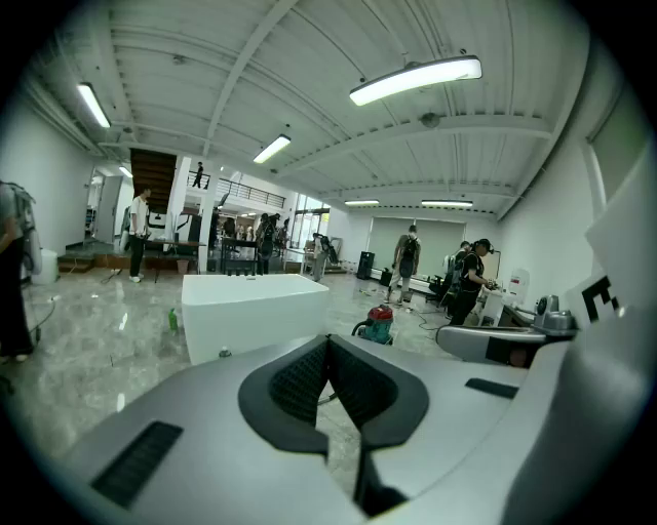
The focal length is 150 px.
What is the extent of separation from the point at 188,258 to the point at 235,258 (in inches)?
46.43

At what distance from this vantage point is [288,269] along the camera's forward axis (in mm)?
4692

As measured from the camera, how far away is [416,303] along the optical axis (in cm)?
362.2

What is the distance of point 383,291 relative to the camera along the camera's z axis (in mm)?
4308

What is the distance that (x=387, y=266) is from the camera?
529.3 cm

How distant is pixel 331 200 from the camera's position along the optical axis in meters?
5.317

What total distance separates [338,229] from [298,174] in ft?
8.342

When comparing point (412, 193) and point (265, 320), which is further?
point (412, 193)

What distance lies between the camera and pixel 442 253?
13.971ft

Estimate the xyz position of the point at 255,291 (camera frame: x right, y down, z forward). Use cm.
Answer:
(-69.2, 30.3, 138.7)

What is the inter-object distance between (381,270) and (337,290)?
2.363 meters

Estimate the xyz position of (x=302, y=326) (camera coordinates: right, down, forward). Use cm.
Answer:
(-28.7, 75.4, 166.3)

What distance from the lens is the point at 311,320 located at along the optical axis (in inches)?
68.83

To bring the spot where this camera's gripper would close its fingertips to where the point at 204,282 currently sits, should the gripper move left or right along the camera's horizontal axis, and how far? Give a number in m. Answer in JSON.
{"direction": "left", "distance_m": 1.236}

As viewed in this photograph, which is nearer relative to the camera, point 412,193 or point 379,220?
point 412,193

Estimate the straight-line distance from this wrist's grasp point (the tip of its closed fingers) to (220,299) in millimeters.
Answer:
1309

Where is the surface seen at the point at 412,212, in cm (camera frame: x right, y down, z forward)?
(286.3, -161.1, 477.2)

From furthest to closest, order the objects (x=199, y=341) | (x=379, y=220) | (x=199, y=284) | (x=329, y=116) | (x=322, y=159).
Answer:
(x=379, y=220) > (x=322, y=159) > (x=329, y=116) > (x=199, y=284) > (x=199, y=341)

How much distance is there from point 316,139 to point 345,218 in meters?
3.541

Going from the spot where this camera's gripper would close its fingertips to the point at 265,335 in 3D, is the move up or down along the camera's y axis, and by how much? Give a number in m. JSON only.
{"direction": "down", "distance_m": 0.674}

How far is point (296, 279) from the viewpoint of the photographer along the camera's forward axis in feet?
6.866

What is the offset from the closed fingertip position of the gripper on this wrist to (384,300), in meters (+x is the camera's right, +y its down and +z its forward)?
(1.349, 0.928, 3.417)

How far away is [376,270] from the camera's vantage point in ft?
18.121

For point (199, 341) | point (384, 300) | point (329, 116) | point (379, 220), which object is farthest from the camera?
point (379, 220)

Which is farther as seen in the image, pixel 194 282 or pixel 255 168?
pixel 255 168

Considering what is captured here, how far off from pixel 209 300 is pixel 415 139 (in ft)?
10.830

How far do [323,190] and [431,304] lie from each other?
15.862 ft
